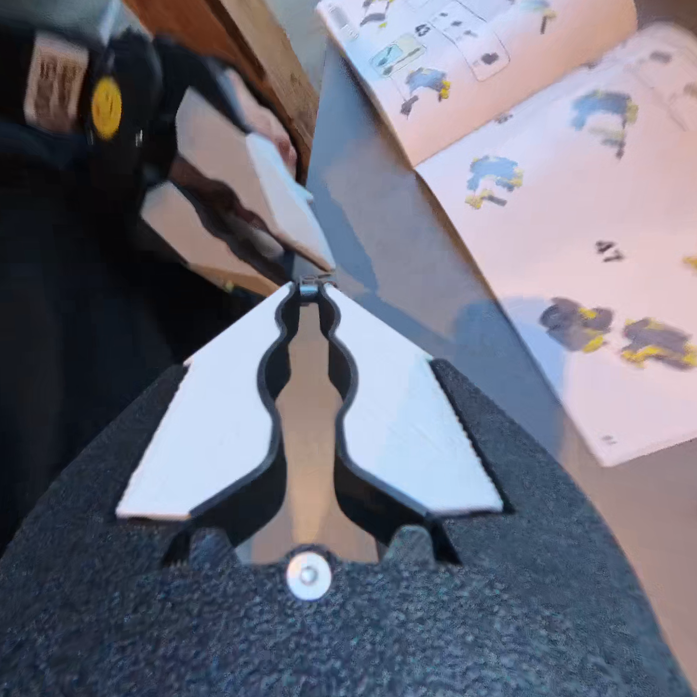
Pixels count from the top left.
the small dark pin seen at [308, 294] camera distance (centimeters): 13.7
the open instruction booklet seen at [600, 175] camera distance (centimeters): 19.1
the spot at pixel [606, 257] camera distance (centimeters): 18.9
